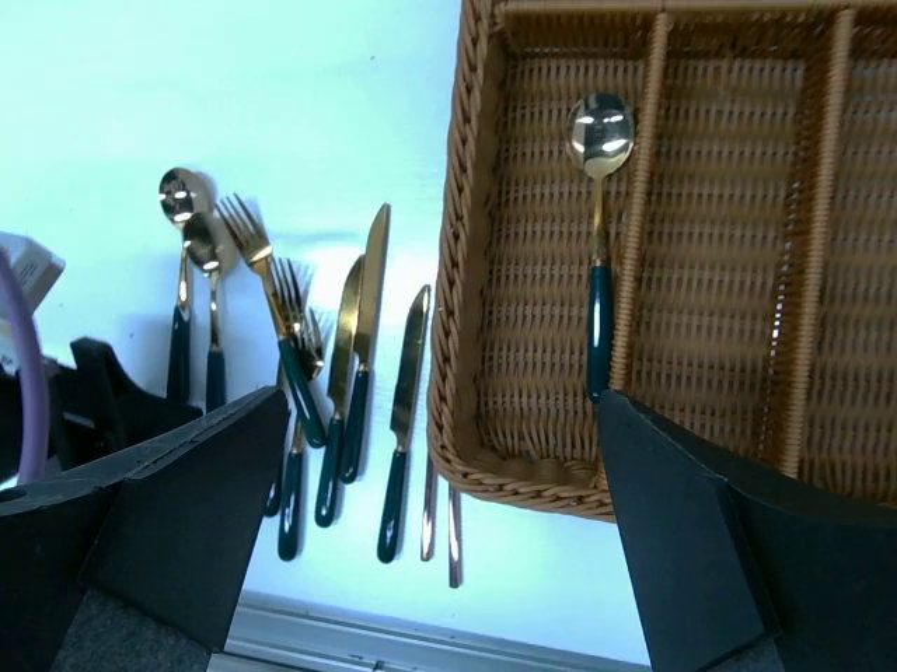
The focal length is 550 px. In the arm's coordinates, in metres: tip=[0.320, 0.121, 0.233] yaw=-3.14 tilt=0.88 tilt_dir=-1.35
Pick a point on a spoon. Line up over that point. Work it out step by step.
Spoon: at (599, 122)
Where the gripper would land: (535, 357)
Error right in the picture ≈ 0.038 m
Error up in the picture ≈ 0.136 m
Picture right, in the arm's axes = (cos(yaw), sin(yaw)) = (cos(-3.14), sin(-3.14)) = (-1.000, -0.002)
Picture up, in the arm's axes = (-sin(yaw), cos(yaw)) = (0.002, -1.000)
Move = error right × picture right + error up × picture up = 0.038 × (-1.000, -0.002) + 0.136 × (0.002, -1.000) = (-0.038, -0.136) m
Goal = tip + move = (0.320, 0.121) + (-0.038, -0.136) = (0.282, -0.015) m
Length of the move = √((-0.038)² + (-0.136)²) = 0.141 m
Lined up before the move (within 0.02 m)? 0.141 ≥ 0.02, so no
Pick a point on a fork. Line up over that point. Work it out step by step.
Fork: at (247, 231)
Where the gripper would land: (535, 357)
Error right in the picture ≈ -0.210 m
Error up in the picture ≈ 0.086 m
Picture right, in the arm's axes = (cos(yaw), sin(yaw)) = (cos(-3.14), sin(-3.14)) = (-1.000, -0.002)
Picture up, in the arm's axes = (-sin(yaw), cos(yaw)) = (0.002, -1.000)
Move = error right × picture right + error up × picture up = -0.210 × (-1.000, -0.002) + 0.086 × (0.002, -1.000) = (0.210, -0.086) m
Goal = tip + move = (0.320, 0.121) + (0.210, -0.086) = (0.530, 0.035) m
Length of the move = √(0.210² + (-0.086)²) = 0.227 m
Lined up before the move (within 0.02 m)? 0.227 ≥ 0.02, so no
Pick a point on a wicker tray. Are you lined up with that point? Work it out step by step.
Wicker tray: at (751, 202)
Where the gripper would land: (535, 357)
Error right in the picture ≈ 0.125 m
Error up in the picture ≈ 0.093 m
Picture right, in the arm's axes = (cos(yaw), sin(yaw)) = (cos(-3.14), sin(-3.14)) = (-1.000, -0.002)
Picture up, in the arm's axes = (-sin(yaw), cos(yaw)) = (0.002, -1.000)
Move = error right × picture right + error up × picture up = 0.125 × (-1.000, -0.002) + 0.093 × (0.002, -1.000) = (-0.125, -0.093) m
Goal = tip + move = (0.320, 0.121) + (-0.125, -0.093) = (0.195, 0.028) m
Length of the move = √((-0.125)² + (-0.093)²) = 0.156 m
Lined up (within 0.02 m)? 0.156 ≥ 0.02, so no
